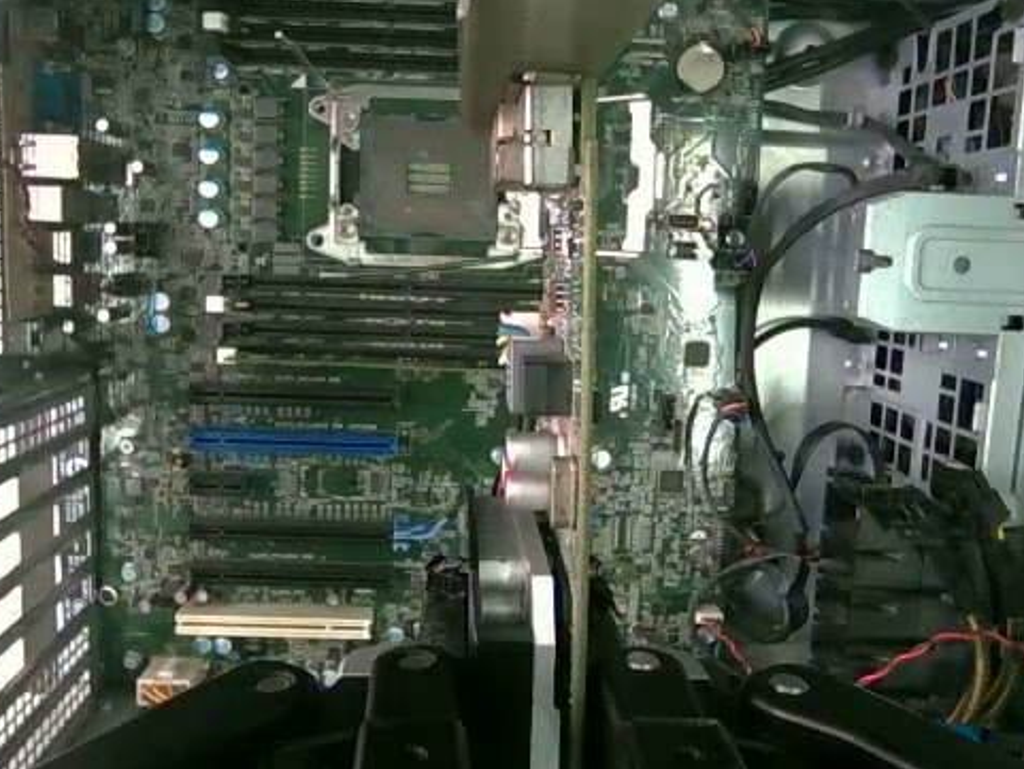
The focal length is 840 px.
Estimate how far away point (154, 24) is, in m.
0.340
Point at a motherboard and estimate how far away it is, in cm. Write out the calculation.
Location: (305, 286)
Opposite edges: (61, 319), (730, 356)
Size in the image = √((730 − 61)² + (356 − 319)²) = 670 px
Real size ≈ 28.8 cm
Distance from the camera = focal length × real size / size in the image = 840 × 28.8 / 670 = 36.1 cm
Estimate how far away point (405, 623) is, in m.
0.378
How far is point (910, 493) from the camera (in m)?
0.311
